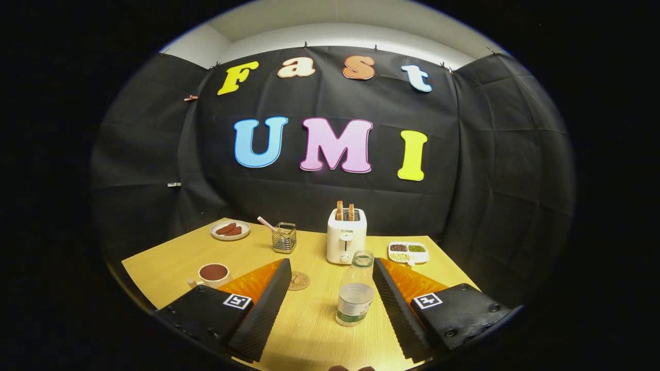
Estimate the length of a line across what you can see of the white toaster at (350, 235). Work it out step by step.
Actual size ≈ 11.7 cm
Opposite edges: (327, 235), (365, 236)
Apparent size = sqrt((365 - 327)^2 + (236 - 235)^2) = 38 px
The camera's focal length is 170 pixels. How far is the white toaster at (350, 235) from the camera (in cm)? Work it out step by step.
Depth = focal length * actual size / apparent size = 170 * 11.7 / 38 = 52.3 cm
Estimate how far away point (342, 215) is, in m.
0.556
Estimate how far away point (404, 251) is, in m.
0.551
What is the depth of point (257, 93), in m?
0.751
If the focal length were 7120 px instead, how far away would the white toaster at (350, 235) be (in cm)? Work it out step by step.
Depth = focal length * actual size / apparent size = 7120 * 11.7 / 38 = 2192.2 cm
